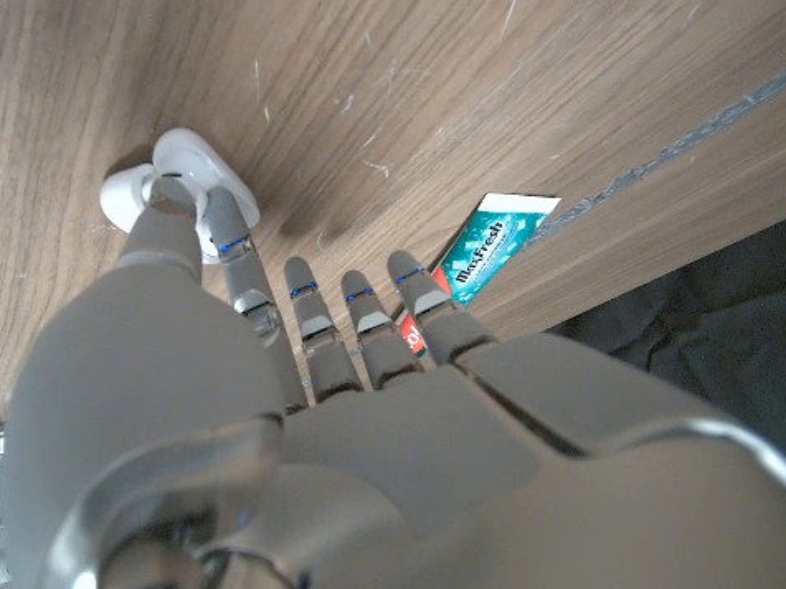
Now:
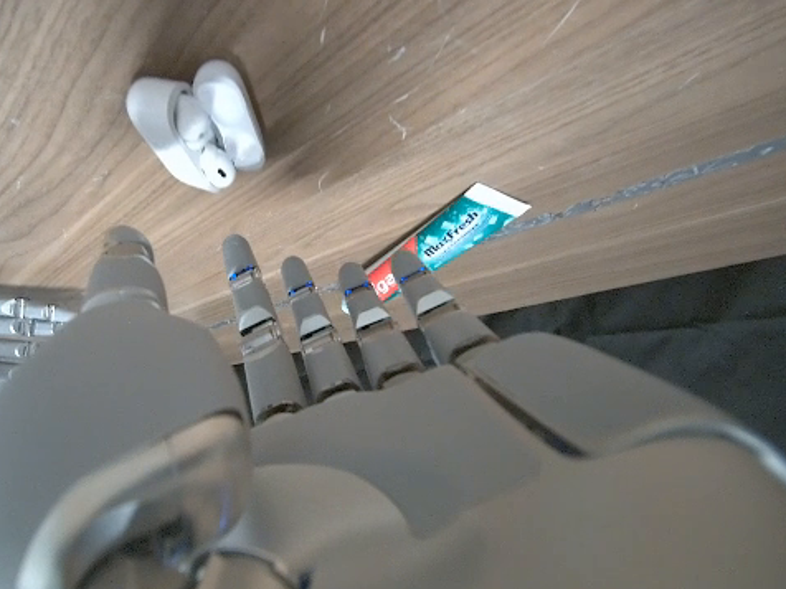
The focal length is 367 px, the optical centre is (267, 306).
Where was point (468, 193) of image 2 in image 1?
[481, 207]
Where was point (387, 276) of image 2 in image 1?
hidden
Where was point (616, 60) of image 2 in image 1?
[591, 25]
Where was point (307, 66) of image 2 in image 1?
[263, 144]
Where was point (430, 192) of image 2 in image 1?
[439, 218]
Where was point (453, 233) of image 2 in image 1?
[481, 251]
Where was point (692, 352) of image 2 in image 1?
out of view
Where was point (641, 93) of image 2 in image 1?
[638, 46]
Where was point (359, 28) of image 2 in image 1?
[299, 94]
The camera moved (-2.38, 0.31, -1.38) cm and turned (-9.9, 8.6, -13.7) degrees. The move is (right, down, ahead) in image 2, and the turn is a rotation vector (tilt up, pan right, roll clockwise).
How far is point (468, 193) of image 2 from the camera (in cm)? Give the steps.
Match in image 1: (481, 207)
Lens distortion: small, but non-square pixels can throw off triangulation
Depth ≈ 25.2 cm
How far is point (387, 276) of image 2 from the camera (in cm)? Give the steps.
Match in image 1: hidden, so can't triangulate
Depth ≈ 33.0 cm
